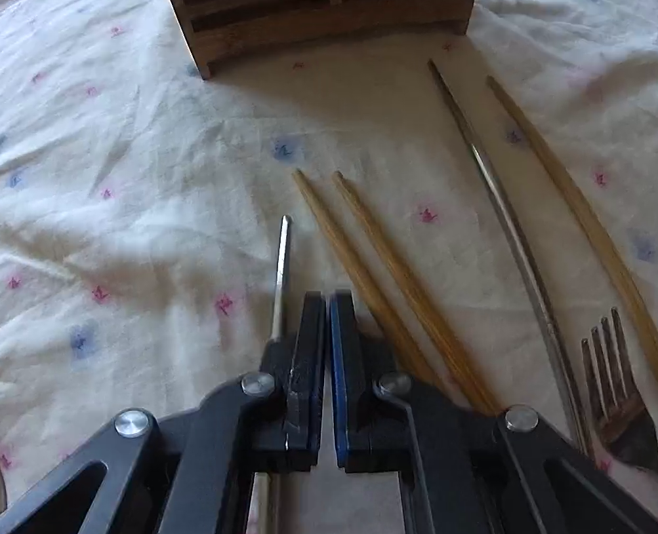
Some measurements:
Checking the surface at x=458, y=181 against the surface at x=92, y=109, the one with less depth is the surface at x=458, y=181.
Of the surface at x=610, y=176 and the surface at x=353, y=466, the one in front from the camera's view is the surface at x=353, y=466.
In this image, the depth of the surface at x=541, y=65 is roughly 16.6 centimetres.
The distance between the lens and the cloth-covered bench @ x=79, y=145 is 15.7 centimetres.
